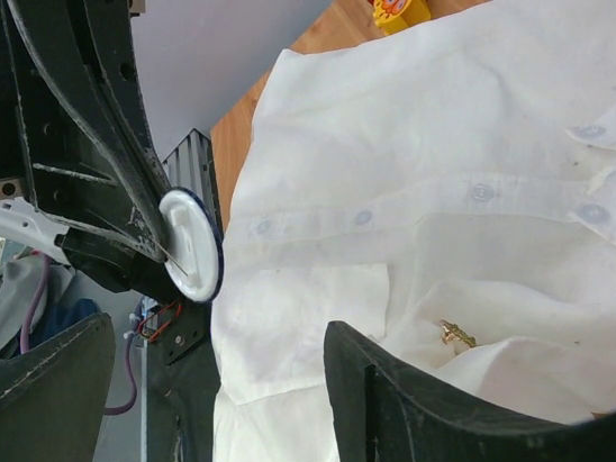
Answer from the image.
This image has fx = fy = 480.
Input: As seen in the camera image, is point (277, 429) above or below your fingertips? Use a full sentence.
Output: In the camera image, point (277, 429) is below the fingertips.
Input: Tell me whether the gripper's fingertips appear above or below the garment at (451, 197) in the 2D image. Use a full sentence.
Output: In the 2D image, the gripper's fingertips are below the garment at (451, 197).
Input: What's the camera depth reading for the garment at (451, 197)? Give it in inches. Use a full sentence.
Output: The range from the camera to the garment at (451, 197) is 12.0 inches.
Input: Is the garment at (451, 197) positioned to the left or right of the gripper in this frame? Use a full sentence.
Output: The side of the gripper that the garment at (451, 197) is on is the right.
